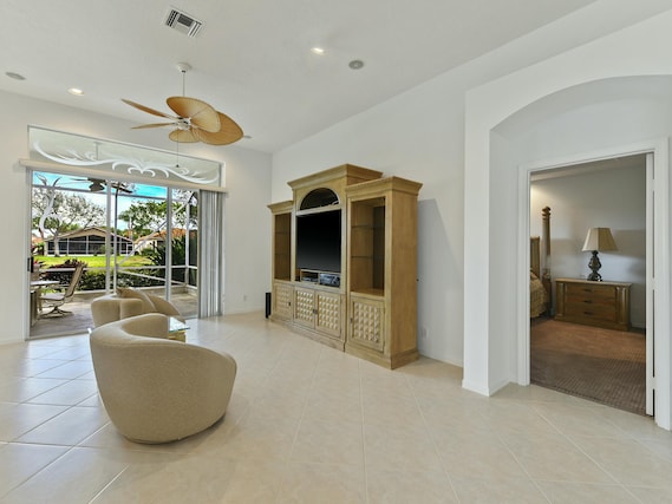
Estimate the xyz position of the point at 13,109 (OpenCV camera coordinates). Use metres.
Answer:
(-4.37, -1.93, 4.03)

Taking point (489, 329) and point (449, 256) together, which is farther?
point (449, 256)

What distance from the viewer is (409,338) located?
12.2ft

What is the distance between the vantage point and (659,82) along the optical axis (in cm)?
233

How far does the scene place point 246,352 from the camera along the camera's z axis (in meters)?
3.92

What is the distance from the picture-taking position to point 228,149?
606 centimetres

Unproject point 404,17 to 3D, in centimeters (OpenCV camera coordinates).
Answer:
(59, -207, 280)

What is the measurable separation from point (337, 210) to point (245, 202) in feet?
9.06

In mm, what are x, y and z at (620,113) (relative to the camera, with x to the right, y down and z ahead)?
(2333, -1139, 2718)

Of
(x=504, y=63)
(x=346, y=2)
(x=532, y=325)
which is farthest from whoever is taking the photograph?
(x=532, y=325)

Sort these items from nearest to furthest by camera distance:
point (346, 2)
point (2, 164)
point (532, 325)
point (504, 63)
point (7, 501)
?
point (7, 501), point (346, 2), point (504, 63), point (2, 164), point (532, 325)

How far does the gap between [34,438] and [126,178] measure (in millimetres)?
3985

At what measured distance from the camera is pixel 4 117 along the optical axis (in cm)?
397

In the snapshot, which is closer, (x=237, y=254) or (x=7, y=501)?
(x=7, y=501)

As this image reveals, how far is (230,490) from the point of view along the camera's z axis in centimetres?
167

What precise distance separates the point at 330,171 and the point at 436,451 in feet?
10.8

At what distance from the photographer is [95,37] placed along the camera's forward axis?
9.56ft

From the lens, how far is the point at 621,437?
2.31 m

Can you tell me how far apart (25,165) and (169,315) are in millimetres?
2936

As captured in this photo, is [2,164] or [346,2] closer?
[346,2]

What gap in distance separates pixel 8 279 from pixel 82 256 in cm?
99

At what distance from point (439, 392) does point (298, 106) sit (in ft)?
13.3

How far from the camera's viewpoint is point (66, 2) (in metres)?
2.49
